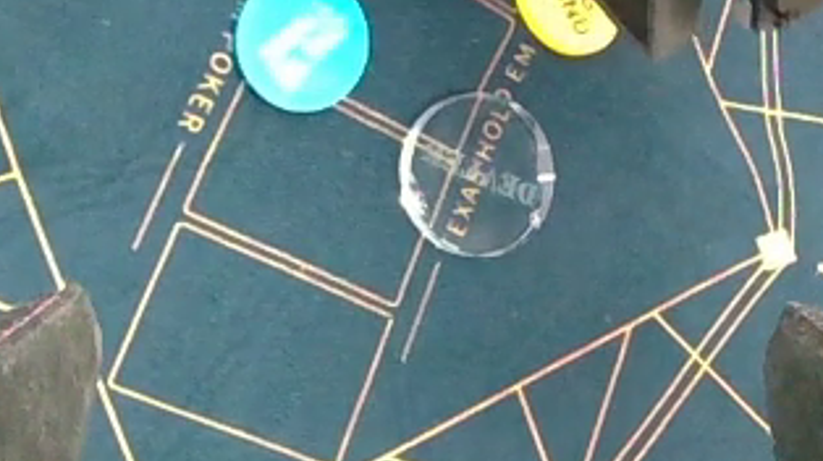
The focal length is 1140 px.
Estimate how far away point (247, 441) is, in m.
0.394
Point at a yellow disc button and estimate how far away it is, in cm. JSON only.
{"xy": [570, 37], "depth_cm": 45.7}
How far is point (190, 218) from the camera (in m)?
0.391
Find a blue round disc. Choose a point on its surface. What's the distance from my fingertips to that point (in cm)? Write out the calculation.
Where the fingertips would meet: at (420, 300), depth ≈ 14.9 cm
Blue round disc: at (300, 24), depth ≈ 40.6 cm
Forward = object depth − fingertip depth = 40.6 − 14.9 = 25.7 cm
Right of the fingertips ≈ -4.7 cm
Down from the fingertips ≈ -6.8 cm
Total distance = √(forward² + right² + down²) = √(25.7² + (-4.7)² + (-6.8)²) = 27.0 cm
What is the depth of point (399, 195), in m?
0.428
